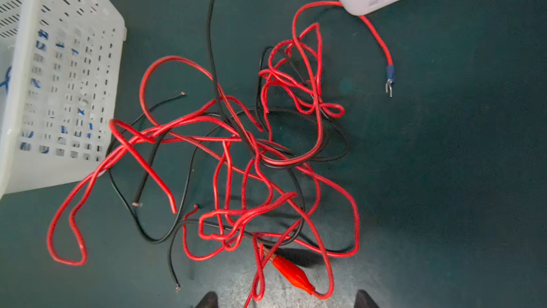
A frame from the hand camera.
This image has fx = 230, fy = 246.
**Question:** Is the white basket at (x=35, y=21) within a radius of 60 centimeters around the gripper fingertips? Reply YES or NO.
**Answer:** YES.

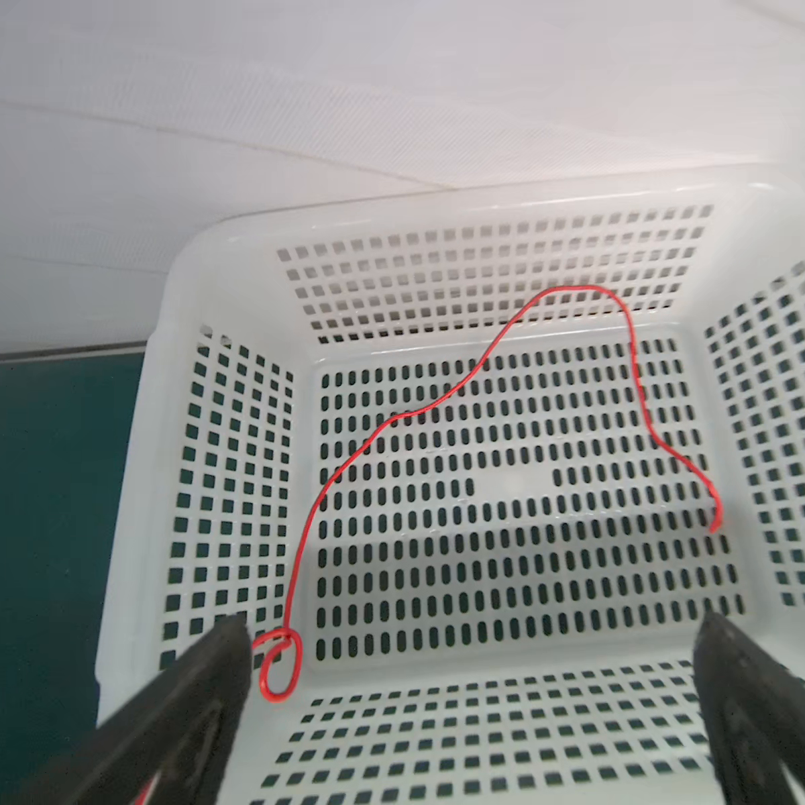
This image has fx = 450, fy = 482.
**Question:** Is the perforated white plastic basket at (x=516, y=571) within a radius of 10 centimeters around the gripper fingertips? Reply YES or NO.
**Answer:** NO.

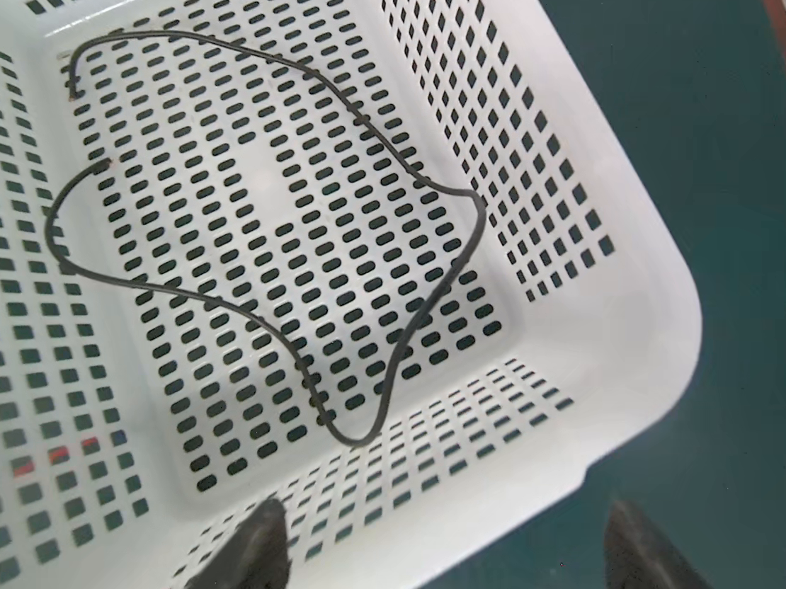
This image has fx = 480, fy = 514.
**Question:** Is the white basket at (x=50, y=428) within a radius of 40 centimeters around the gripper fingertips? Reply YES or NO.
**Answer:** YES.

